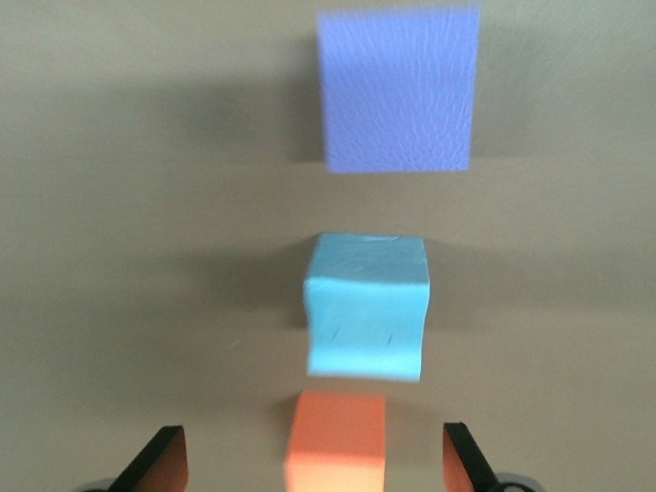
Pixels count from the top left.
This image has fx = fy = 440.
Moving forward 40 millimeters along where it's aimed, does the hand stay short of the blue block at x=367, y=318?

Yes

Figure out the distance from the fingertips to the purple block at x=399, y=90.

13.4 centimeters

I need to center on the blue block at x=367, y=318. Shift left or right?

Right

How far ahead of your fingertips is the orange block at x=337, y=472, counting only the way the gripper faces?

10.8 centimeters

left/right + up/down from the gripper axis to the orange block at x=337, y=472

Right by 0.7 centimeters, down by 8.2 centimeters

